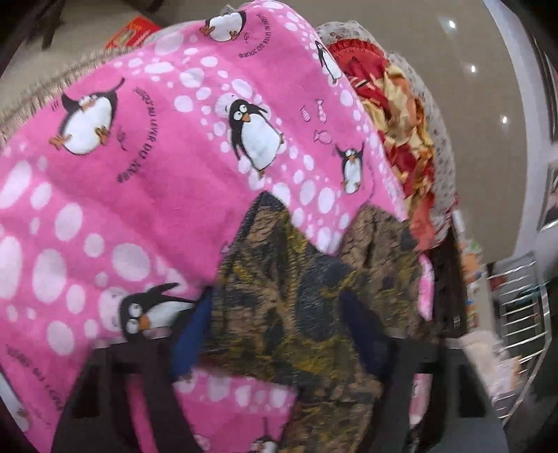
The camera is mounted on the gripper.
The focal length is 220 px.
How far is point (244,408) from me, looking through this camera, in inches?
Point (244,408) lies at roughly 3.7 in from the camera.

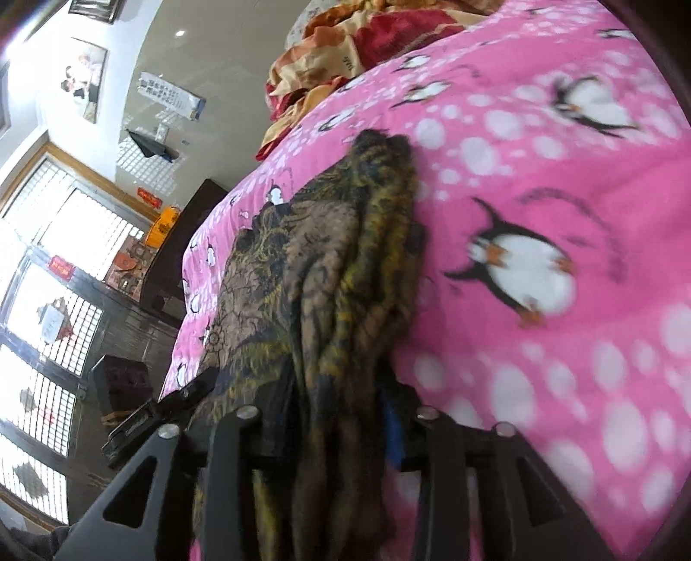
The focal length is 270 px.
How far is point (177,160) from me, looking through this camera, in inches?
Point (177,160) lies at roughly 58.8 in from the camera.

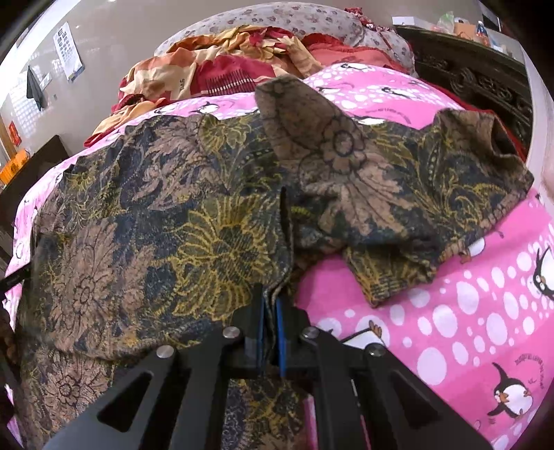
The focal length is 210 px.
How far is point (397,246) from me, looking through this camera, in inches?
Point (397,246) lies at roughly 3.7 in from the camera.

